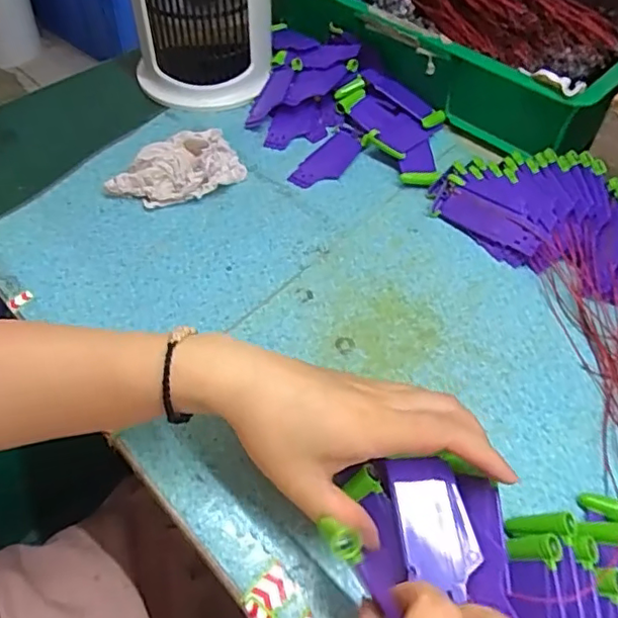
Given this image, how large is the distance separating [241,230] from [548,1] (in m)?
0.350

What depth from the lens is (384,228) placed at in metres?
0.478

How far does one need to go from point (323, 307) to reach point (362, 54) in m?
0.289

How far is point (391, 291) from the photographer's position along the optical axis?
17.32 inches

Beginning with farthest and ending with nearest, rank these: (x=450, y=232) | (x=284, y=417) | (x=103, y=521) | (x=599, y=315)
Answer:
1. (x=103, y=521)
2. (x=450, y=232)
3. (x=599, y=315)
4. (x=284, y=417)

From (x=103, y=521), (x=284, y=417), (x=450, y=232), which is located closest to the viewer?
(x=284, y=417)

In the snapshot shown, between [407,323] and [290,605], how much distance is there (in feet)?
0.634

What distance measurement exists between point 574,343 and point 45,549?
1.469ft

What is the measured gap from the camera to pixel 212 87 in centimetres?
55.4

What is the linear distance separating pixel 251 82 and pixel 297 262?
0.224 m

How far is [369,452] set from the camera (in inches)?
11.82

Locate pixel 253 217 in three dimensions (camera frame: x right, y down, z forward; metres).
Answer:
(-0.047, -0.077, 0.482)

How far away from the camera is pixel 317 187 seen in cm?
50.6

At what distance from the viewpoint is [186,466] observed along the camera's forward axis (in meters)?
0.358

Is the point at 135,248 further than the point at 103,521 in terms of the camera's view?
No

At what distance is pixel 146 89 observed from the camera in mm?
577

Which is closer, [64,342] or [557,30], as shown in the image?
[64,342]

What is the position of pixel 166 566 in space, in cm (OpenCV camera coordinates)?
(-12.4, 22.1, 52.9)

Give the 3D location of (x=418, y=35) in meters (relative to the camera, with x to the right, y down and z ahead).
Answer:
(0.100, -0.249, 0.515)

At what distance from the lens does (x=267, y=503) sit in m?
0.349

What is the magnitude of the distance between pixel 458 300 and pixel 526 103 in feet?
0.737

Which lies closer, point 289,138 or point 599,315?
point 599,315

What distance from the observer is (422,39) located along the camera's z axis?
1.694 feet
